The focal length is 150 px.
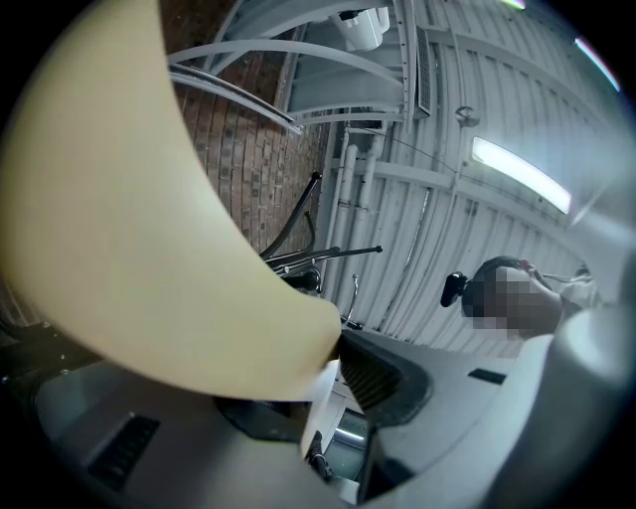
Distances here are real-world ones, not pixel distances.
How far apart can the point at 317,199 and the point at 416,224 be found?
3.384 ft

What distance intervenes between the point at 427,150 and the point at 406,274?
4.328 ft

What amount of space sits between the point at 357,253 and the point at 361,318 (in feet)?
5.976

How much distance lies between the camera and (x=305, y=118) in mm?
608

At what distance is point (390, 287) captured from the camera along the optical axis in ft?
5.424

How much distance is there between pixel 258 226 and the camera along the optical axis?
82.2 cm

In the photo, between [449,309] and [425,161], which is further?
[449,309]

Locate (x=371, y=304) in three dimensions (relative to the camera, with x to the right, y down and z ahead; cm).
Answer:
(66.8, 64.6, 182.4)

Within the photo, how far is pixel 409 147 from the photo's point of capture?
1.169 m

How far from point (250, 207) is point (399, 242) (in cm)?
143.2

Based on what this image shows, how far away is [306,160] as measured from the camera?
101.7 centimetres

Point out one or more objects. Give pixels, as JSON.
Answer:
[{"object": "wooden hanger", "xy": [149, 229]}]

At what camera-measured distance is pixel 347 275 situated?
4.681ft

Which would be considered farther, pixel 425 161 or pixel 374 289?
pixel 374 289

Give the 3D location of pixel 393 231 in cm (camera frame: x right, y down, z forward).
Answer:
(78.0, -25.2, 148.2)

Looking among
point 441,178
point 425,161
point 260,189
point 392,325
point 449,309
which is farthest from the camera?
point 392,325

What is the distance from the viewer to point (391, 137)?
121.4 centimetres

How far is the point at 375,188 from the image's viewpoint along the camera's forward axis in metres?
1.441
